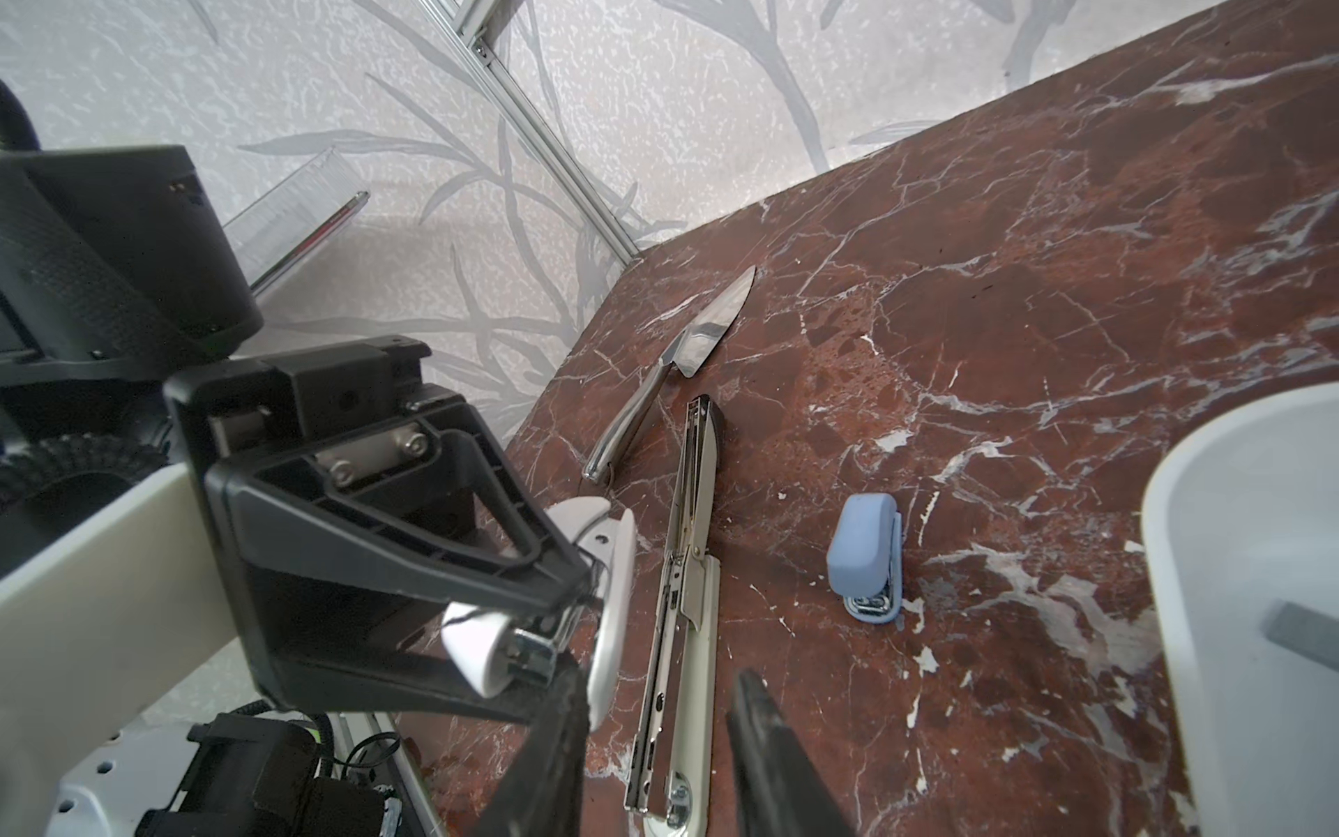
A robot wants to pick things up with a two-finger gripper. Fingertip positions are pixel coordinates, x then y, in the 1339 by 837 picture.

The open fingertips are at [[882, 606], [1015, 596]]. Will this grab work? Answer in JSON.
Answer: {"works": false, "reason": "finger_hits_object"}

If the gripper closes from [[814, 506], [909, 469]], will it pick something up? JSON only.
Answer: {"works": false, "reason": "misses"}

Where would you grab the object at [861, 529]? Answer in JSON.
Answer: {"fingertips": [[815, 561], [942, 557]]}

